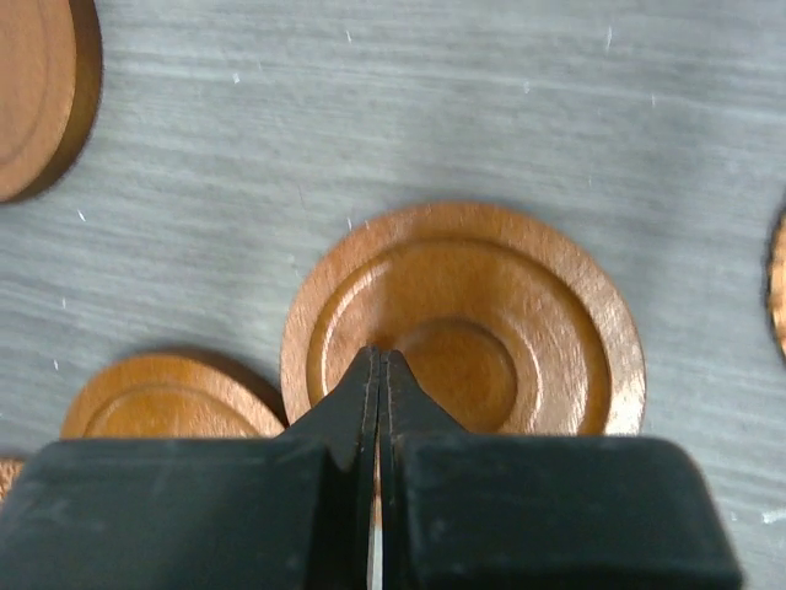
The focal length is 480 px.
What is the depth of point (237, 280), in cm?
16.8
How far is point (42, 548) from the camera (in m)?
0.030
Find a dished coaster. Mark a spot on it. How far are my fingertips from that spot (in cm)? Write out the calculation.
Where the fingertips would meet: at (379, 358), depth ≈ 14.9 cm
Dished coaster: at (491, 326), depth ≈ 14.0 cm
Ahead = object depth − fingertip depth = 14.0 − 14.9 = -0.9 cm
Right of the fingertips ≈ 3.3 cm
Down from the fingertips ≈ -1.0 cm
Total distance = √(ahead² + right² + down²) = √((-0.9)² + 3.3² + (-1.0)²) = 3.6 cm
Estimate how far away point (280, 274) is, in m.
0.164
